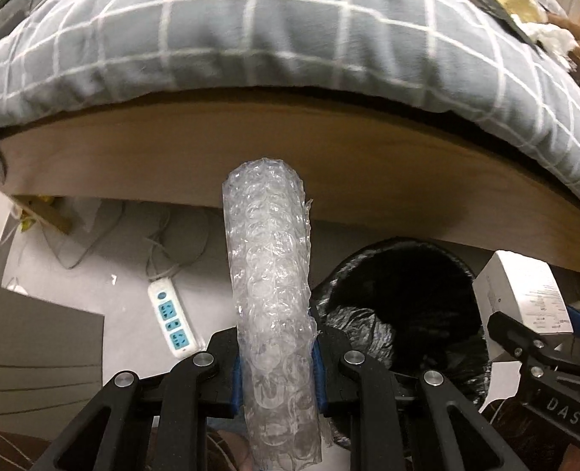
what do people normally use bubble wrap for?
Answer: It's used to cushion fragile items so they don't break in shipping or storage.
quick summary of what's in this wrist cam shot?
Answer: A gripper is holding a bubble-wrapped item next to a bed, with a black-lined bin and a power strip on the floor.
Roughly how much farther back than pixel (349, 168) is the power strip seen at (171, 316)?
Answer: How much farther the power strip seen at (171, 316) is than pixel (349, 168) from the camera: 25.3 cm.
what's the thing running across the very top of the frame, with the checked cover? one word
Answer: Bed
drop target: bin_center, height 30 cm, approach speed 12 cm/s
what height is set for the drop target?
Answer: The drop target height is set to 30 cm.
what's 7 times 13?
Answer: 7 times 13 is 91.
